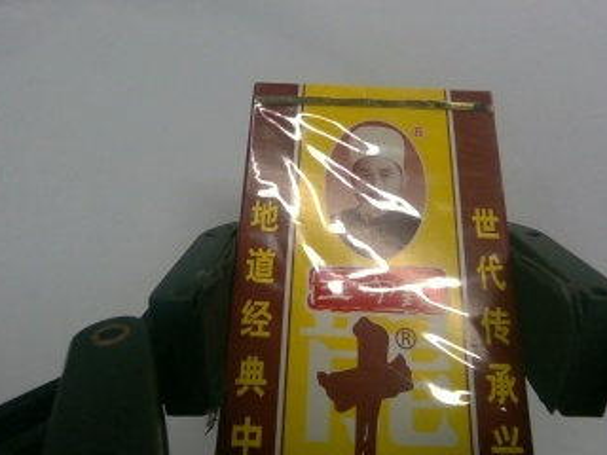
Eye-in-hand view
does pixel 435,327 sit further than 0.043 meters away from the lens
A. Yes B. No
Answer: A
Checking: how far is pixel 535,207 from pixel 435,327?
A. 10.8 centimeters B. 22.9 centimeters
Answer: A
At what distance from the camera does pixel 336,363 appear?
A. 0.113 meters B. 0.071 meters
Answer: B
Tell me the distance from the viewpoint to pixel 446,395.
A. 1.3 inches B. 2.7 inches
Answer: B
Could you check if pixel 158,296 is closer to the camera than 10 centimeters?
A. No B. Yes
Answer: B
